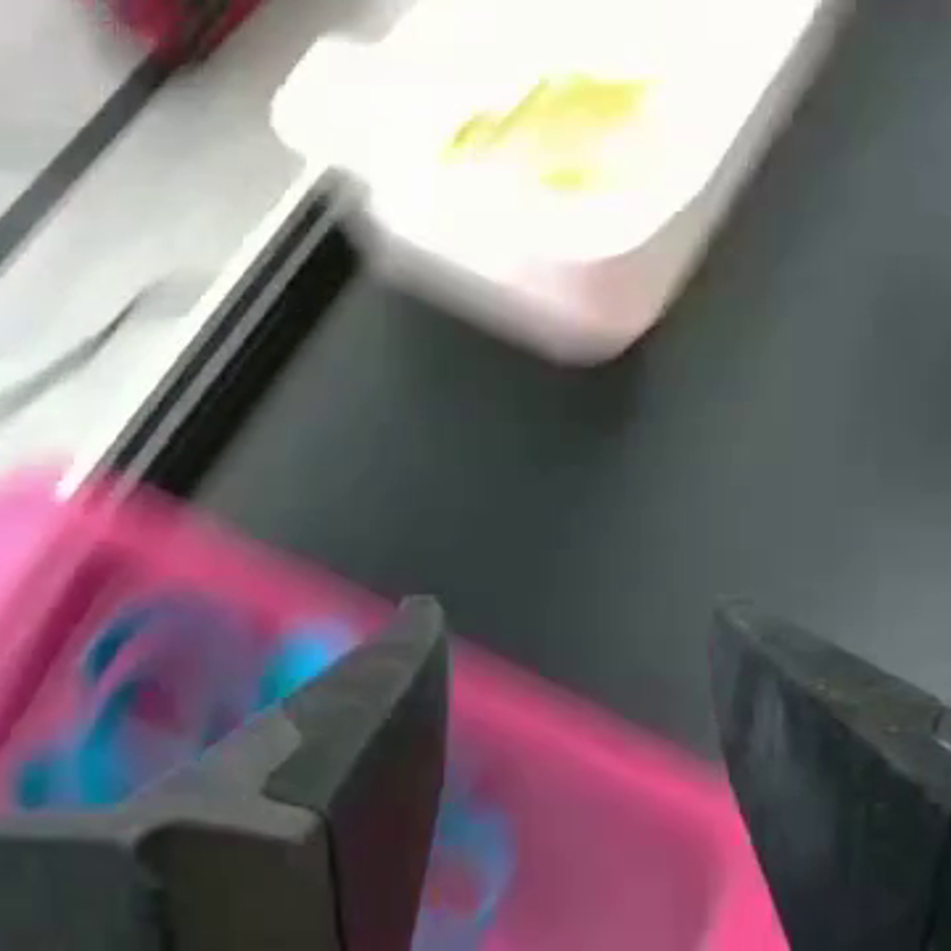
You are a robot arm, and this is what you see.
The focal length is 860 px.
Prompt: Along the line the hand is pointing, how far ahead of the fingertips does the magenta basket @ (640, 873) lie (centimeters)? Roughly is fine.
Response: 10 cm

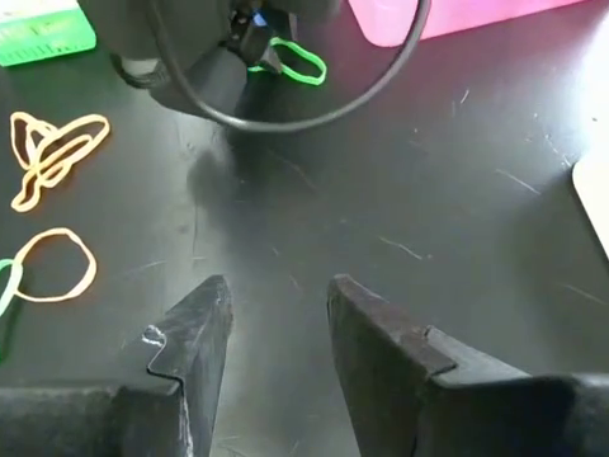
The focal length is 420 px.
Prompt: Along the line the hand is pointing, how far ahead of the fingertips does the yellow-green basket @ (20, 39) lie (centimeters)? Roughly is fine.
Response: 28 cm

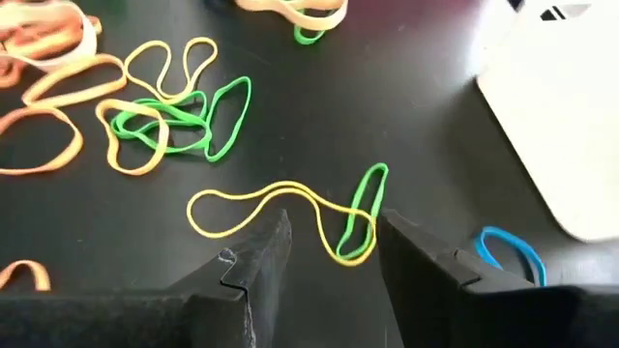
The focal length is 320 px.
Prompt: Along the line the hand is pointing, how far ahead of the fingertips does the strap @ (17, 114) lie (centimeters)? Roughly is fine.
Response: 13 cm

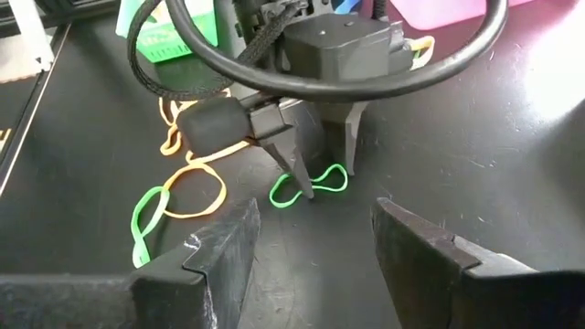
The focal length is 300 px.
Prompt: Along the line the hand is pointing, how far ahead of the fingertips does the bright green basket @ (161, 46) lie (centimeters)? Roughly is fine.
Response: 29 cm

